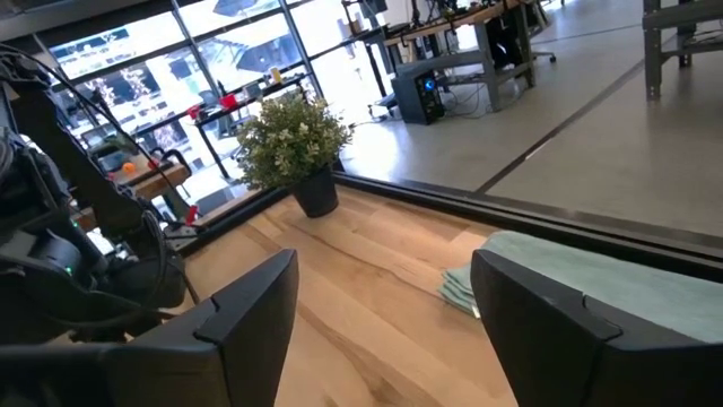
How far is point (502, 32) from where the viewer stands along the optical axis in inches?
115.54

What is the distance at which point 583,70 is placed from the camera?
9.788 feet

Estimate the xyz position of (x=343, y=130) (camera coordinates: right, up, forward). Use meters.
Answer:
(-0.028, 0.119, 0.594)

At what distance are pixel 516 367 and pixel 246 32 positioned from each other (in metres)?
4.028

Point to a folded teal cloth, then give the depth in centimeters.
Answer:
(565, 271), 35.5 centimeters

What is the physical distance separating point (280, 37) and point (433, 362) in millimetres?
3866

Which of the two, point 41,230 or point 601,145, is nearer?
point 41,230

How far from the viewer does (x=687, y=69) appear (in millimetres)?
2397

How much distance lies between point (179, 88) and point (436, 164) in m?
2.684

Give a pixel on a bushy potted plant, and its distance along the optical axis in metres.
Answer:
(296, 143), 0.549 metres

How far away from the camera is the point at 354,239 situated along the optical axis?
1.781 ft

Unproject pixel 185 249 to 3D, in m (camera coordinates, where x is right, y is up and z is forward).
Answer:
(-0.333, -0.086, 0.694)

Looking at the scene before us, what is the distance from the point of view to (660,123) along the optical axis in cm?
194.6

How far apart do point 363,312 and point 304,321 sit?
72mm

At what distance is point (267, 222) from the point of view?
690 millimetres

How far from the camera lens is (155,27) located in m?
3.396

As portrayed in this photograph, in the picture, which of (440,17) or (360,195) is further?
(440,17)

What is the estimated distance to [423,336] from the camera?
13.88 inches
